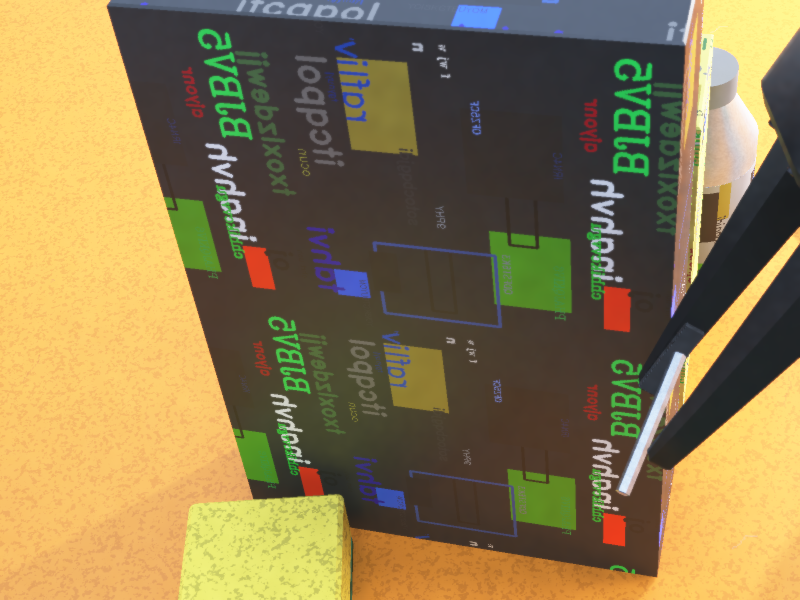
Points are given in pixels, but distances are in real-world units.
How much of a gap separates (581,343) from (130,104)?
1.464 feet

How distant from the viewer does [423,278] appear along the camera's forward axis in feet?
1.595

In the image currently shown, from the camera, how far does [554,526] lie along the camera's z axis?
57.4cm

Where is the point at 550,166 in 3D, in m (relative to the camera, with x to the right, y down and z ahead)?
(0.047, -0.042, 0.434)

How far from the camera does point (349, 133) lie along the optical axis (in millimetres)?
446

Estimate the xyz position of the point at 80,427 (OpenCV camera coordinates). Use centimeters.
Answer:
(-15.4, 6.1, 67.2)

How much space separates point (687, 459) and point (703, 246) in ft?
0.352

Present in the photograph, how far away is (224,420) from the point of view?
0.666 m

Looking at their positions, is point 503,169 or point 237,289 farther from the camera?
point 237,289

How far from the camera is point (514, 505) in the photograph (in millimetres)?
570

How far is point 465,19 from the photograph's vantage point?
40.8 cm

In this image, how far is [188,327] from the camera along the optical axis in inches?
28.02

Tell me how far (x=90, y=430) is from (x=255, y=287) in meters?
0.196

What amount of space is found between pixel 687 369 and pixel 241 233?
0.823 ft

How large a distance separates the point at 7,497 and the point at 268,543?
0.149m

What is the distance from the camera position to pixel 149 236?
76.3cm

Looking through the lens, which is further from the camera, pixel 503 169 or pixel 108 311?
pixel 108 311

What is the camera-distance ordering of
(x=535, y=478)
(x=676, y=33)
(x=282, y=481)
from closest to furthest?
(x=676, y=33)
(x=535, y=478)
(x=282, y=481)

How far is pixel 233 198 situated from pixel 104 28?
1.544 ft

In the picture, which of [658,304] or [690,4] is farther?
[658,304]

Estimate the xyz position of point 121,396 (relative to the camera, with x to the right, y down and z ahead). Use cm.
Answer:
(-13.6, 4.7, 68.4)

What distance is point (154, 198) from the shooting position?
2.577 feet

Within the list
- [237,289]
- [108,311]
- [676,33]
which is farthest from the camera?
[108,311]
